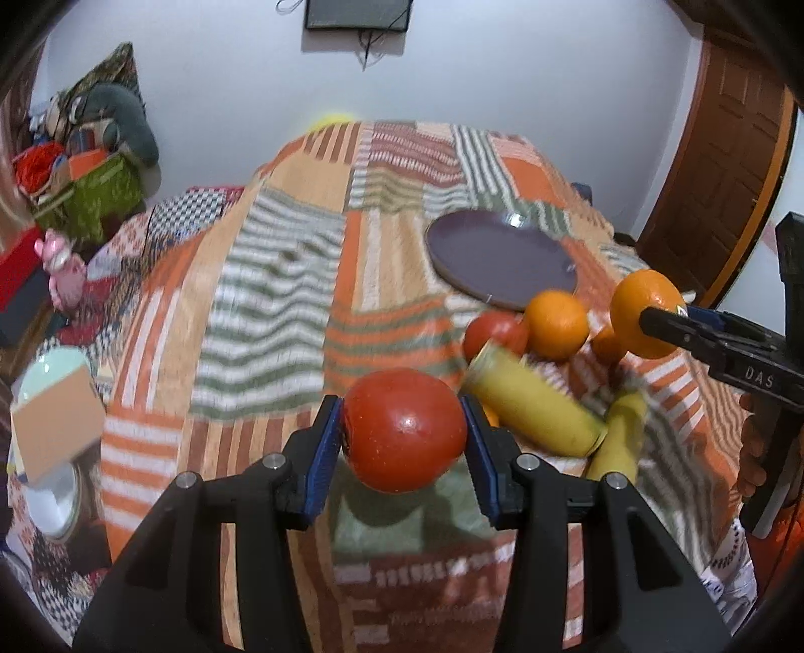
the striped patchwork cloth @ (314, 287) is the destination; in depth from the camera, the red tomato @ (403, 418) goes farther
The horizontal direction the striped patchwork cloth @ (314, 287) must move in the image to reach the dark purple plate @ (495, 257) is right.
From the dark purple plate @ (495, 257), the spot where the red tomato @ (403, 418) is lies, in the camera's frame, 11.2 centimetres to the left, 10.9 centimetres down and 26.6 centimetres back.
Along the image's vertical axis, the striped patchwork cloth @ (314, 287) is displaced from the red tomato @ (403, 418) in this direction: up.
